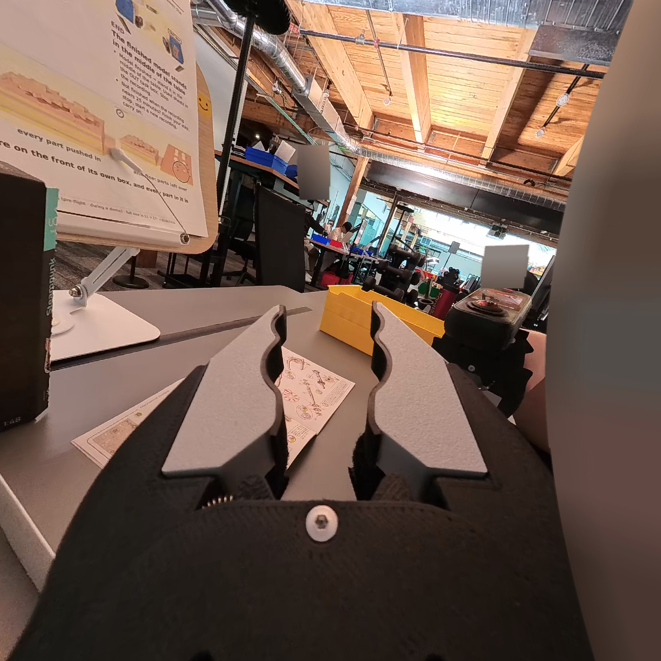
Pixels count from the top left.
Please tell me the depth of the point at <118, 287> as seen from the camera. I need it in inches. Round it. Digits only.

84

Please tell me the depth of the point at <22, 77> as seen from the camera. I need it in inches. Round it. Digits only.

8

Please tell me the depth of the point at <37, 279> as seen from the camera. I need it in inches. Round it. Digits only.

7

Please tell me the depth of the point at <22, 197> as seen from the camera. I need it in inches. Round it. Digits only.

6

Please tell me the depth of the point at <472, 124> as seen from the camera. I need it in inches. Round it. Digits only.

191

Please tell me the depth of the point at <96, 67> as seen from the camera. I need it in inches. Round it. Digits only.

10

